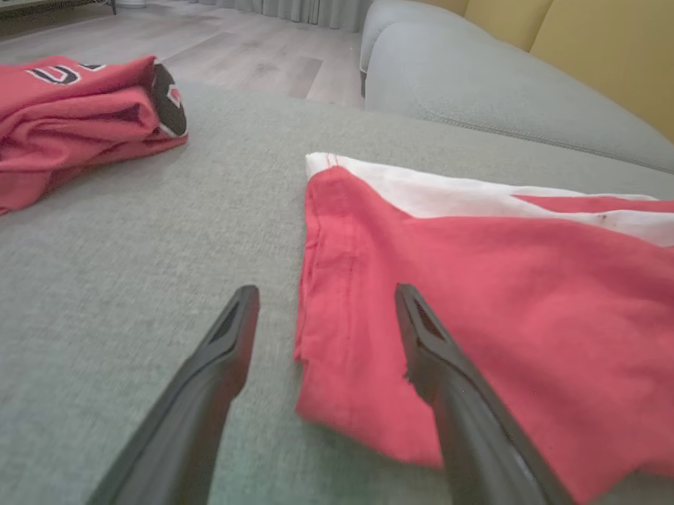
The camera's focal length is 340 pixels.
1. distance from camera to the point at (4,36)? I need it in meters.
1.578
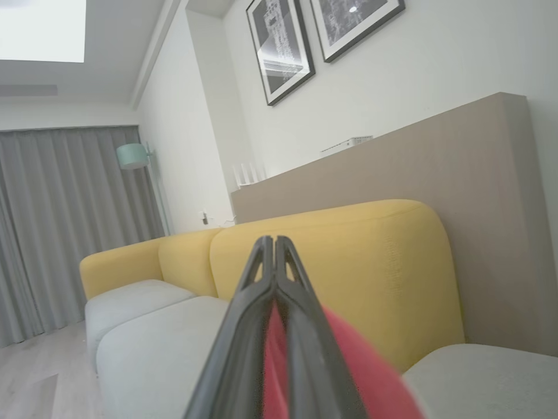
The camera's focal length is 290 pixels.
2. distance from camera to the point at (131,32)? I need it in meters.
2.378
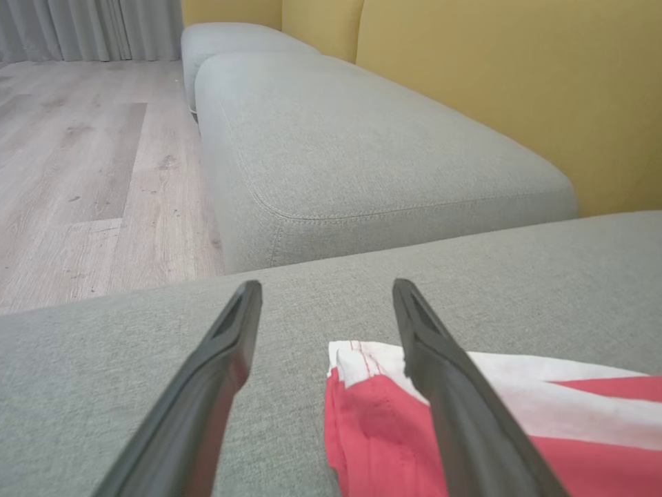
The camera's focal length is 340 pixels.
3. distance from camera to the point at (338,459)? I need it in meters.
0.138
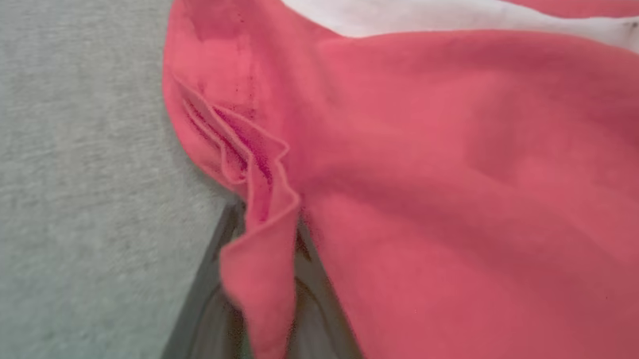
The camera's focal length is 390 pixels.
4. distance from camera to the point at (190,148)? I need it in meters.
0.109
